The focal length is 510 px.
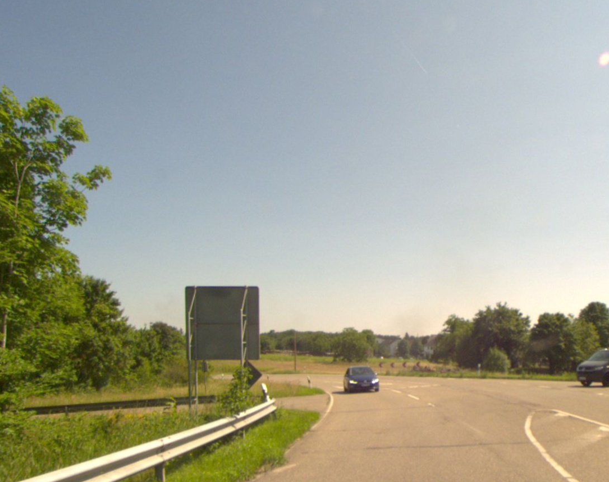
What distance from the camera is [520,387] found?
76.3ft

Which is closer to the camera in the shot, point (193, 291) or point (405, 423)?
point (405, 423)

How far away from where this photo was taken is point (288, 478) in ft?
24.4

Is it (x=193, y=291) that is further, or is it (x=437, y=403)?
(x=437, y=403)

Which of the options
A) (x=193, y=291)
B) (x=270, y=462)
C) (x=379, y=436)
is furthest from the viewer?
(x=193, y=291)

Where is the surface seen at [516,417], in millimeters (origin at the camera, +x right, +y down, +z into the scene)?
(5641, 4558, 12325)

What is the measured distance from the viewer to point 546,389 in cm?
2094

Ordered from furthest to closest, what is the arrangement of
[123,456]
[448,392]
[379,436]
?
[448,392], [379,436], [123,456]

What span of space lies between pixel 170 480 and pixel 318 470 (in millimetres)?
2243

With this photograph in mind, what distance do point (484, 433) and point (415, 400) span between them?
10450 millimetres

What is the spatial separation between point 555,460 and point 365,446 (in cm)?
408

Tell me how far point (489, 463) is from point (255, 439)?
17.1 feet

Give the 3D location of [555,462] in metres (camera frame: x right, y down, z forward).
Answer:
(3.79, 3.24, 6.74)

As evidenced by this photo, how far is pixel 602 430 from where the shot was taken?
30.9 ft

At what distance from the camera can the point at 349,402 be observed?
22358 millimetres

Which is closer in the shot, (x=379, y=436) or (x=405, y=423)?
(x=379, y=436)

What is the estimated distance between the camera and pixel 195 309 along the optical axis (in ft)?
48.1

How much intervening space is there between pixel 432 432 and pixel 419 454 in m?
2.74

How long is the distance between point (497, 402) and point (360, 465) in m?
10.7

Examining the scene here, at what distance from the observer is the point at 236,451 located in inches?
360

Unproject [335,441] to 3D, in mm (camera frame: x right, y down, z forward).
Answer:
(650, 4390, 10865)

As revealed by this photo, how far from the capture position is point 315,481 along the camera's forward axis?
7.10m

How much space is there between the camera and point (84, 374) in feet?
112
